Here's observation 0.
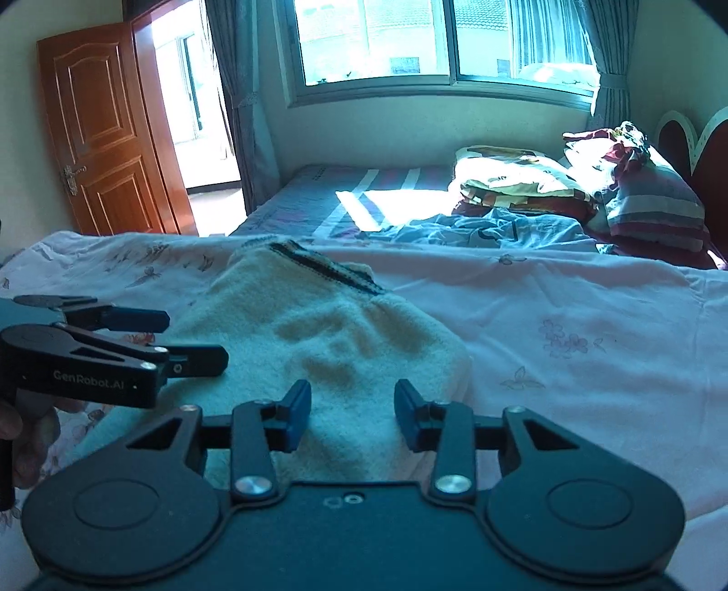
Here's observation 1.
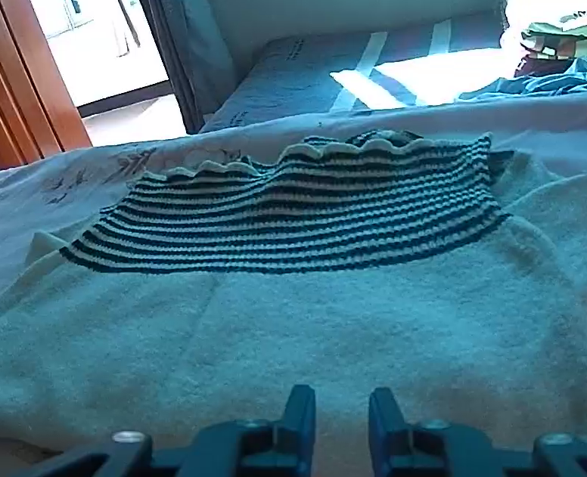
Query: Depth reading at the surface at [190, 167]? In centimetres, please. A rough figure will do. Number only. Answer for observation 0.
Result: 338
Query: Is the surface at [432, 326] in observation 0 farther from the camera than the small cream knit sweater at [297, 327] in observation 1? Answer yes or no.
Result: no
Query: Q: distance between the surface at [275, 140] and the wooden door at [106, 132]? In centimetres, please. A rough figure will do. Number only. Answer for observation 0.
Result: 121
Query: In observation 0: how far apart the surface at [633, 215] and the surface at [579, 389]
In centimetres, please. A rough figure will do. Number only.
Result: 99
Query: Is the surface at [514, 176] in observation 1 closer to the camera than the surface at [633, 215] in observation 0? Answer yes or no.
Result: yes
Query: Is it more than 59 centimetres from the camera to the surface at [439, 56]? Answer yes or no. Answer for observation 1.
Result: yes
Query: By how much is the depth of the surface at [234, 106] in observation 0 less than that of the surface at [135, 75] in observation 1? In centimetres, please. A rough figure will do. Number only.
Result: 206
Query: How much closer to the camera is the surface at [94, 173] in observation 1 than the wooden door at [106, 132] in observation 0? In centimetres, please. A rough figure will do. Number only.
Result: 96
